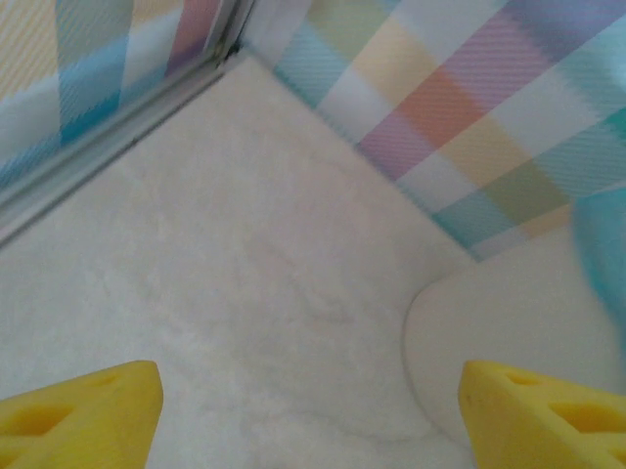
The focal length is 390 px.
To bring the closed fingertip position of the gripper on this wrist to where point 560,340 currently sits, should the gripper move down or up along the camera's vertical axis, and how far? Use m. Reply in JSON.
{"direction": "down", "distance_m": 0.051}

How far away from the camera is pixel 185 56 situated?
53.9cm

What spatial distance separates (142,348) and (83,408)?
1.031 feet

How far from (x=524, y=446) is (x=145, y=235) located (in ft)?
1.256

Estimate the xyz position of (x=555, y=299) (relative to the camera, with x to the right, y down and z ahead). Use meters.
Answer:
(0.212, 0.055, 0.326)

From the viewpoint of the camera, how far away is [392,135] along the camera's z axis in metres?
0.578

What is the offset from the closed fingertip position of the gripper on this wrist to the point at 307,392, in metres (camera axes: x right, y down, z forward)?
(-0.001, 0.134, 0.321)

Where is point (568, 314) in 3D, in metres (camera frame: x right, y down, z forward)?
(0.214, 0.064, 0.311)

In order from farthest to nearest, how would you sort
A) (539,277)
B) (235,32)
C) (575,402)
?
(235,32), (539,277), (575,402)

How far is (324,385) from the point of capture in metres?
0.425

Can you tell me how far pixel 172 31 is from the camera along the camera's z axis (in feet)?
1.494

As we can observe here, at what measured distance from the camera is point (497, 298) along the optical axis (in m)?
0.386

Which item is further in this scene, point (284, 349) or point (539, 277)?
point (284, 349)

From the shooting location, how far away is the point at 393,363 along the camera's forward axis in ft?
1.581

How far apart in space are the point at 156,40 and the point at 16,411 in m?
0.467

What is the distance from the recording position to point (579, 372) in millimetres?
299

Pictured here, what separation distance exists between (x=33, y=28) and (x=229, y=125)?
0.781 ft

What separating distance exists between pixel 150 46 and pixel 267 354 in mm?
370

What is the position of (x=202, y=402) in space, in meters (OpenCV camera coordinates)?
(-0.098, 0.157, 0.359)

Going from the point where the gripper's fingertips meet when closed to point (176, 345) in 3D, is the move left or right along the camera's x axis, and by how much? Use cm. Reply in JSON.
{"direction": "left", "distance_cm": 12.6}

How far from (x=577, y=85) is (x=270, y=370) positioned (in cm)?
46.3

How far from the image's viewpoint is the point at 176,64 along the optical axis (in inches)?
21.10

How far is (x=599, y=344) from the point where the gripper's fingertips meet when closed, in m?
0.295

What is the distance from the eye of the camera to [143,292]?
0.369 m

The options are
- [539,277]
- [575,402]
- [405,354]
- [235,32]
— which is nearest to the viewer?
[575,402]

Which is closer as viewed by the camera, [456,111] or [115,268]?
[115,268]

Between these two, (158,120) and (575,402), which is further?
(158,120)
